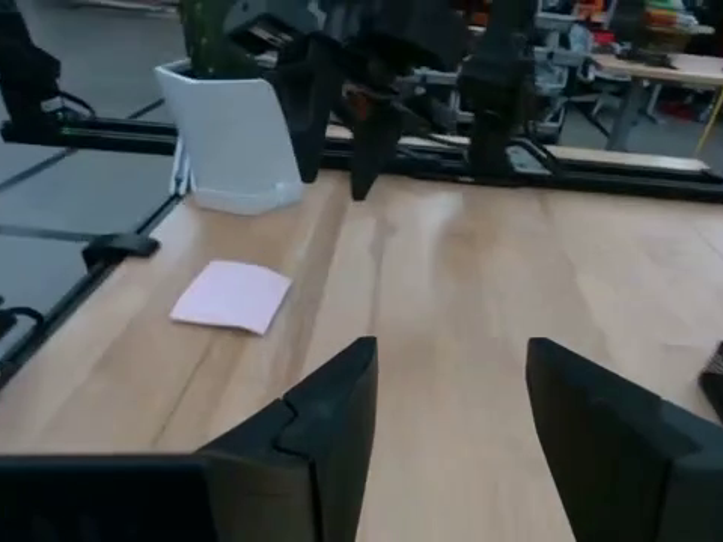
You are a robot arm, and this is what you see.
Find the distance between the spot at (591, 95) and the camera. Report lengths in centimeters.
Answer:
Looks like 352.5 cm.
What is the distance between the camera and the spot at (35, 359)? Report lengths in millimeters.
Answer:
Looks like 347 mm.
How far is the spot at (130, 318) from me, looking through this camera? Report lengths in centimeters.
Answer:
About 38.6 cm.
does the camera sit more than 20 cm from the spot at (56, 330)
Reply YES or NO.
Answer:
YES
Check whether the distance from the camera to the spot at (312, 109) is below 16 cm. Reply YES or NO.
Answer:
NO
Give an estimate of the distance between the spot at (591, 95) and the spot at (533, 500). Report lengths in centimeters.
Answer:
They're about 393.0 cm apart.
